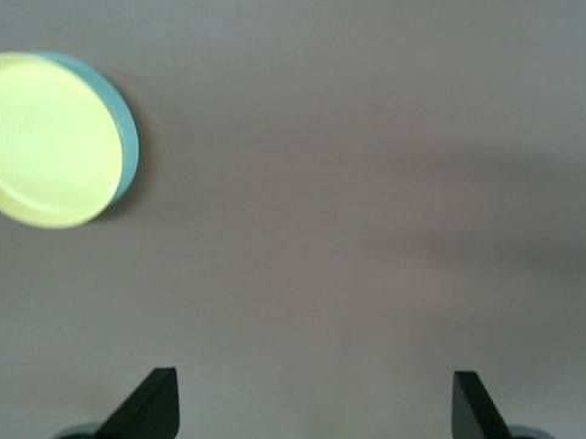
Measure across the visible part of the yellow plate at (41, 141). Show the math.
Real span ~ 18.7 cm
Edge pixels: (42, 58), (42, 226)
Apparent span = 226 - 58 = 168 px
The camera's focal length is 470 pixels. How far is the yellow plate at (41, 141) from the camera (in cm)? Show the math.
Distance from the camera = focal length * real span / apparent span = 470 * 18.7 / 168 = 52.3 cm
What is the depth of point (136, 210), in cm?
56.1
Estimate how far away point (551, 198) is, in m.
0.538
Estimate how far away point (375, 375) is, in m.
0.628
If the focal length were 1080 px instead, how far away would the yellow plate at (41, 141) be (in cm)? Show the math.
Distance from the camera = focal length * real span / apparent span = 1080 * 18.7 / 168 = 120.2 cm
